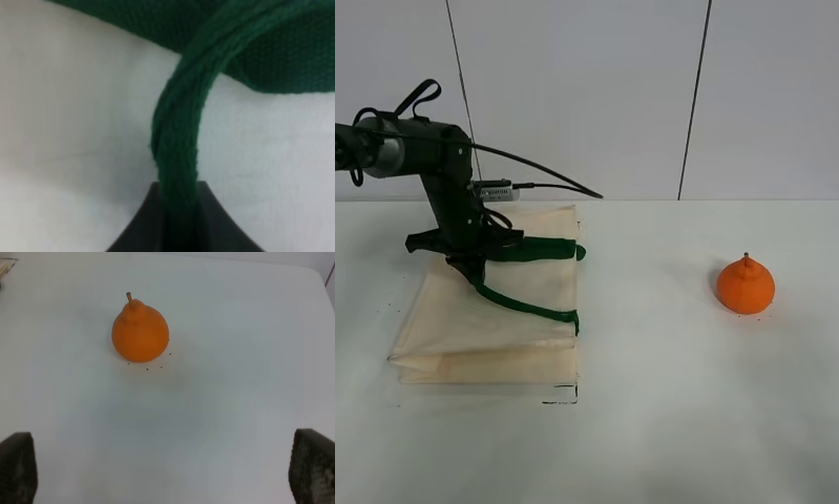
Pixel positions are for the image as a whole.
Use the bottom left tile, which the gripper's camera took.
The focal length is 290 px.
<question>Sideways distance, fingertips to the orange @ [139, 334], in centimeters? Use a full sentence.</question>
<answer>The side offset from the fingertips to the orange @ [139, 334] works out to 1.4 centimeters left.</answer>
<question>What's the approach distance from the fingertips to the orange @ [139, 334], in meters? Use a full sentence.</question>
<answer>The orange @ [139, 334] lies ahead of the gripper tips, along the gripper axis, by 0.301 meters.</answer>
